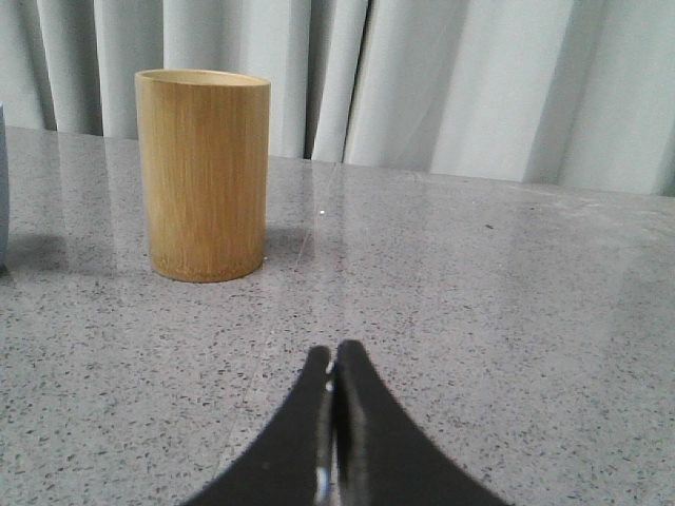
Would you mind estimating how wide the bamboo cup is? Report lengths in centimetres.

7.9

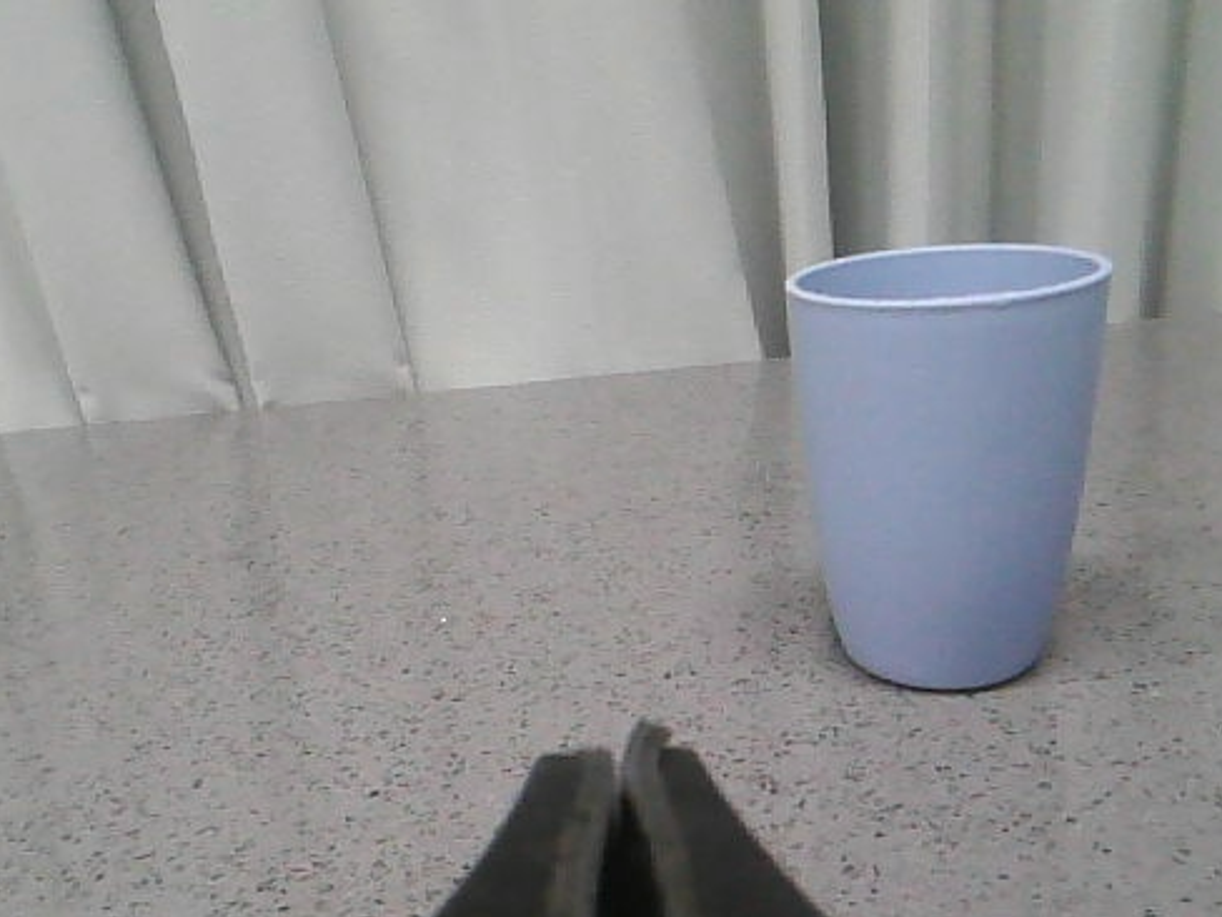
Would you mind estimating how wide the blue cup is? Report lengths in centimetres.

6.6

